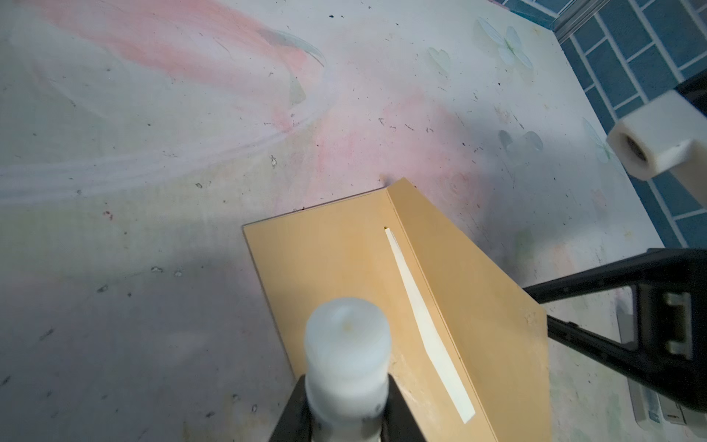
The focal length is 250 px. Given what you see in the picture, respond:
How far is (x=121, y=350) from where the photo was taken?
11.0 cm

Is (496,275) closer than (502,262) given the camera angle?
Yes

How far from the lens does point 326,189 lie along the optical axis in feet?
0.578

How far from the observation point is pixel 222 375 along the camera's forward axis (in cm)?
12.2

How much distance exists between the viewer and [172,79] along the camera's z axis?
15.6cm

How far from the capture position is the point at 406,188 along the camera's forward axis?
7.29 inches

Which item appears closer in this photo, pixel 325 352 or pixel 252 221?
pixel 325 352

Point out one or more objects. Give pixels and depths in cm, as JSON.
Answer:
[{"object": "white glue stick", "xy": [347, 345], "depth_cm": 6.2}, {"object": "letter", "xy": [424, 322], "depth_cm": 17.4}]

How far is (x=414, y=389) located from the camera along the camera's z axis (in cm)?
15.7

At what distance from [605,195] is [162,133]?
0.547 meters

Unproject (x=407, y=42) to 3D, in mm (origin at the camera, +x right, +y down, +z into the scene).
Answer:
(71, -207, 275)

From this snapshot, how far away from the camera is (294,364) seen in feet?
0.441

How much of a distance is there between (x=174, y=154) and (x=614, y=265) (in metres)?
0.254

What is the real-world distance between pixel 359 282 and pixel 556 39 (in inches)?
26.02

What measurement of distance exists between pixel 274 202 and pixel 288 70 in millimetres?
109

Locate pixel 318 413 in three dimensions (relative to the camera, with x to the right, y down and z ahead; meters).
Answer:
(-0.007, 0.046, 0.071)

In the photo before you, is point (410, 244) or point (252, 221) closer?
point (252, 221)

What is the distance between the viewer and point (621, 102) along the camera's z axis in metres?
0.479
